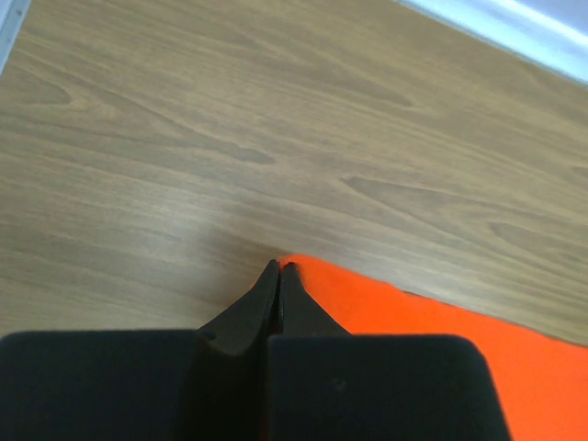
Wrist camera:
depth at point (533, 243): 28 cm
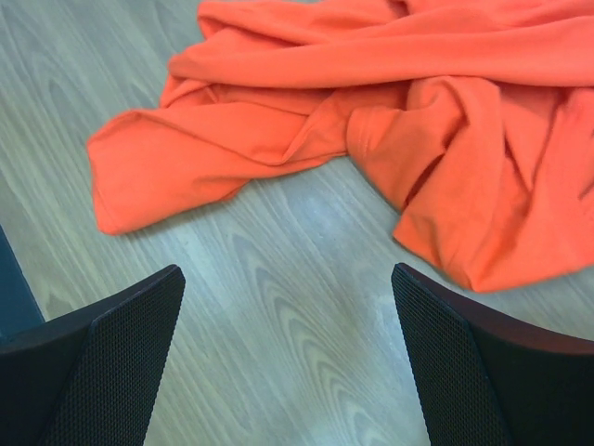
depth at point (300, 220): 31 cm
